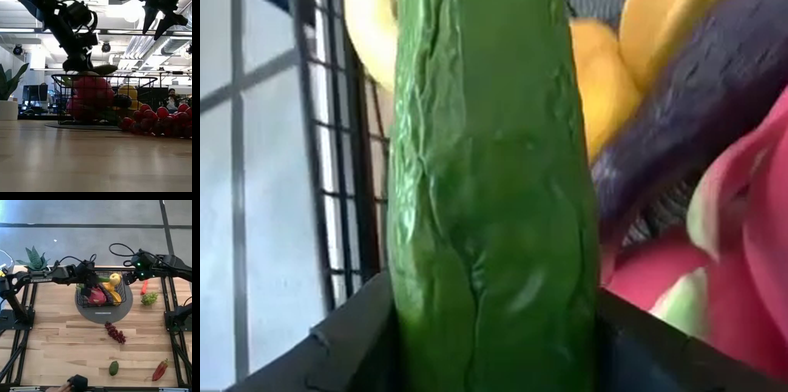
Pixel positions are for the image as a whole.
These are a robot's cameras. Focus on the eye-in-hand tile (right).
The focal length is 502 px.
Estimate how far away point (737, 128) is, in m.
0.138
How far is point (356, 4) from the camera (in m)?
0.182
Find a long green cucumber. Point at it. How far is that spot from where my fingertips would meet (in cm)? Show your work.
Where the fingertips would meet: pixel (492, 297), depth ≈ 11.0 cm
Long green cucumber: pixel (489, 221), depth ≈ 7.6 cm
Ahead = object depth - fingertip depth = 7.6 - 11.0 = -3.4 cm
Right of the fingertips ≈ -0.4 cm
Down from the fingertips ≈ -1.7 cm
Distance = √(ahead² + right² + down²) = √((-3.4)² + (-0.4)² + (-1.7)²) = 3.8 cm
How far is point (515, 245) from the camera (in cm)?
7.6
